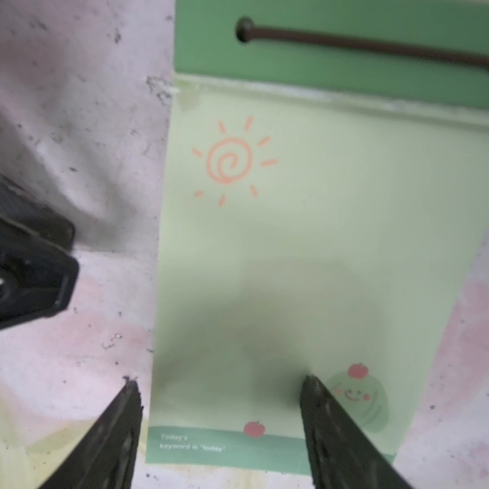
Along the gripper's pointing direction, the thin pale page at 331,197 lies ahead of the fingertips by 0.4 inches.
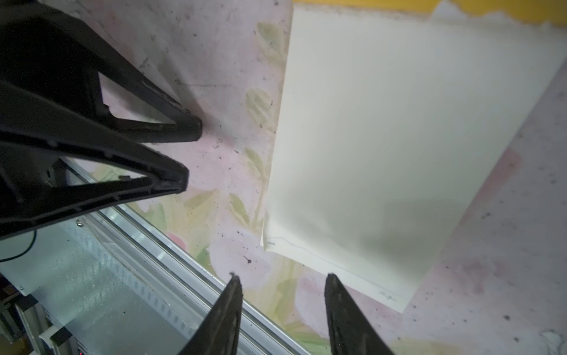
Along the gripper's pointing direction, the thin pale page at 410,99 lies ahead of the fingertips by 1.2 inches.
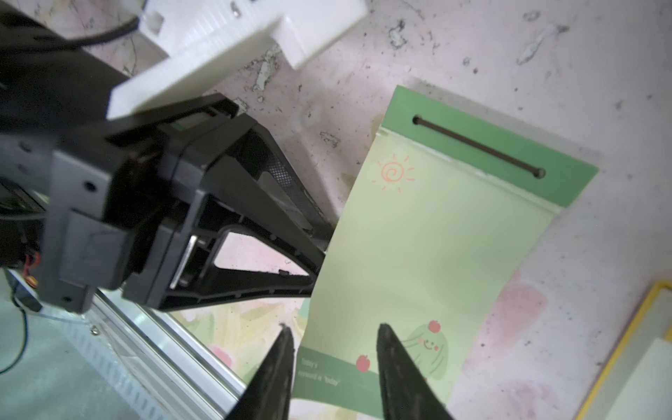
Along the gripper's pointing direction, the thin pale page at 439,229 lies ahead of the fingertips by 1.7 inches.
